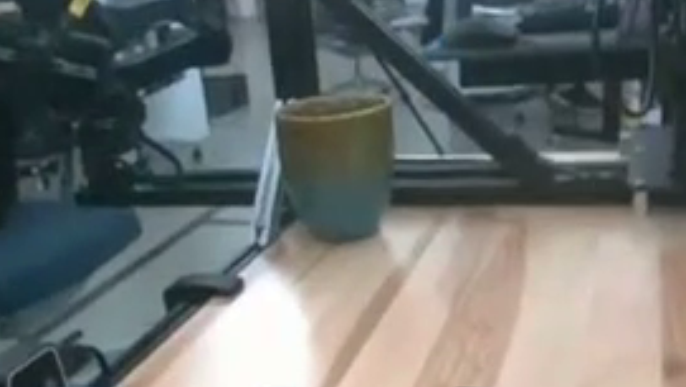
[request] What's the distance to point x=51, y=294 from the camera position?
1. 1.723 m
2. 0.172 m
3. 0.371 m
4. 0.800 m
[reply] 1
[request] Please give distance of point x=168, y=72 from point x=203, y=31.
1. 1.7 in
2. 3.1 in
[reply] 2
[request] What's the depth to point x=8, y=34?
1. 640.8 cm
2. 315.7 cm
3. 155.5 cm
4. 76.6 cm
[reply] 4
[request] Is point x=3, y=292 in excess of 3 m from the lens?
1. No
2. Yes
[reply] 1
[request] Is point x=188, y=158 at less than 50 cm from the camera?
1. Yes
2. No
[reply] 2
